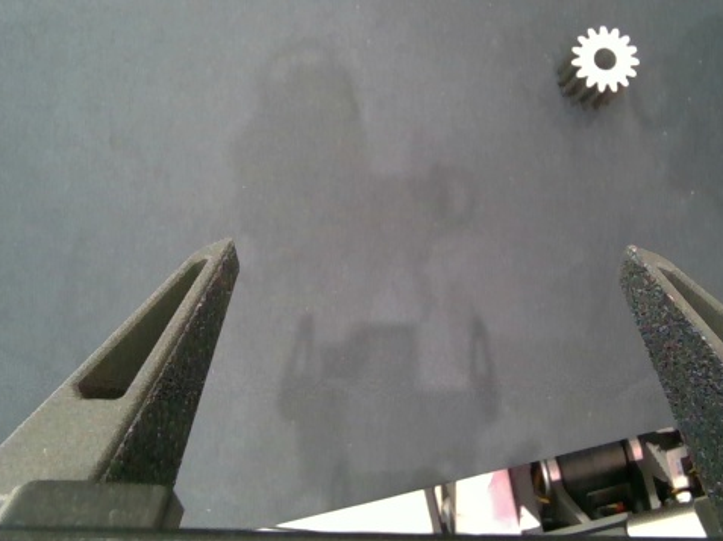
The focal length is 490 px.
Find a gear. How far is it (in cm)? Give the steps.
Location: (597, 70)
Edge pixels: (572, 51), (628, 84)
Span in the image = sqrt((628 - 572)^2 + (84 - 51)^2) = 65 px
Physical span ≈ 4.1 cm
Distance = focal length * physical span / span in the image = 490 * 4.1 / 65 = 30.9 cm
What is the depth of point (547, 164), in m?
0.33
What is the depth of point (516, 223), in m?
0.32
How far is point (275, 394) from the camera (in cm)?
30.7
